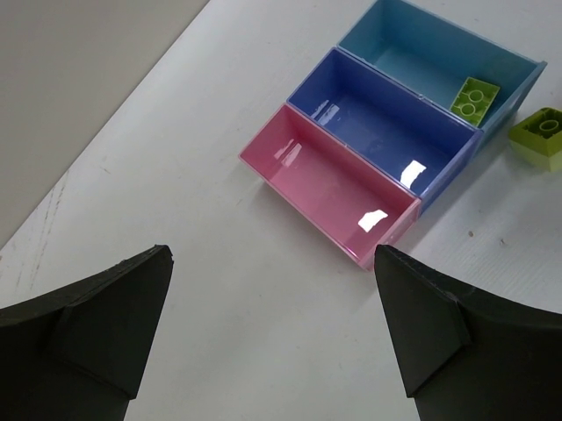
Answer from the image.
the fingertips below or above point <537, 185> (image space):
below
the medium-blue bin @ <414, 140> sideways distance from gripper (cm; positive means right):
+15
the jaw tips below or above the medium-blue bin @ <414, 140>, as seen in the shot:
below
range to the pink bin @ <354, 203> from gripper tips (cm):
24
